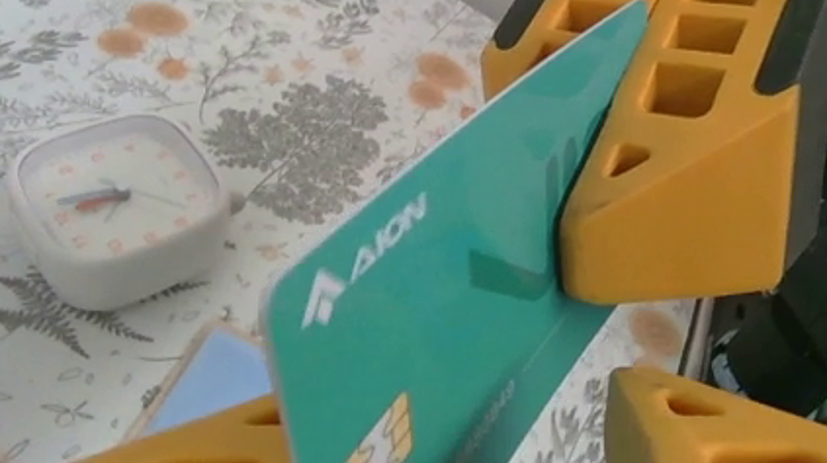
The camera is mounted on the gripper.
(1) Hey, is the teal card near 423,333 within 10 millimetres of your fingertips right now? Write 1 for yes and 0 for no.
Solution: 0
